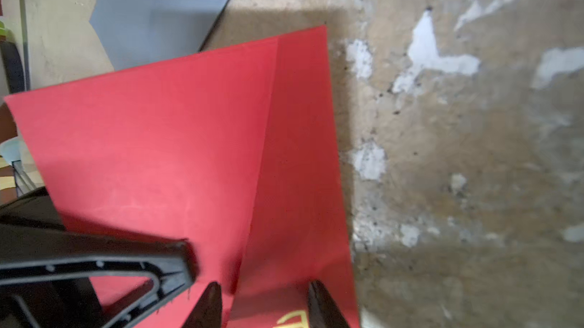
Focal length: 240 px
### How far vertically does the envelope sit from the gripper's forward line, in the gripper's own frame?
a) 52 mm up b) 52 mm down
a) 52 mm up

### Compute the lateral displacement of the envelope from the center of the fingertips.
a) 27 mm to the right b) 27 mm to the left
b) 27 mm to the left

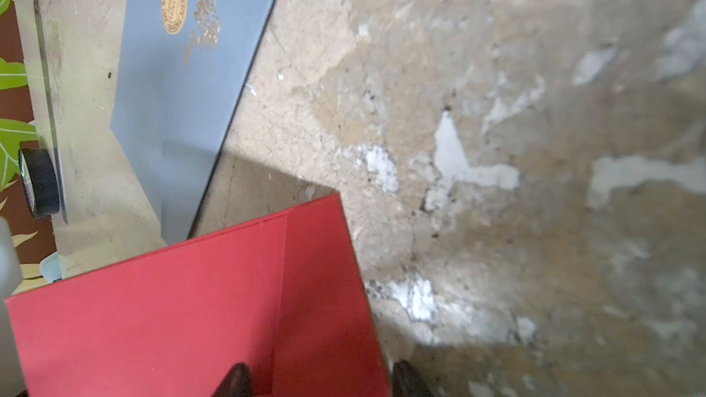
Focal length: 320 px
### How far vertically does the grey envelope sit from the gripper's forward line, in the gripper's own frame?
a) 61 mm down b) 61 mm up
b) 61 mm up

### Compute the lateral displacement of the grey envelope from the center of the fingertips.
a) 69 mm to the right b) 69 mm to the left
b) 69 mm to the left

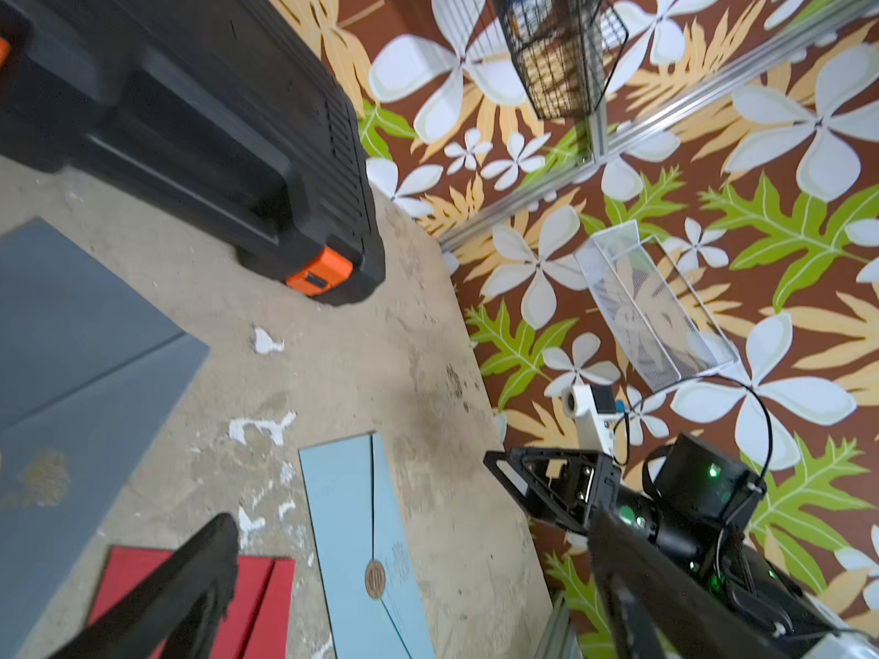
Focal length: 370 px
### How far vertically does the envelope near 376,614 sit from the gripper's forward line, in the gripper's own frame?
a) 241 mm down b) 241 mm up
a) 241 mm down

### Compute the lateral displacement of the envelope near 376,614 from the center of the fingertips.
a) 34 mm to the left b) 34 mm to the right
a) 34 mm to the left

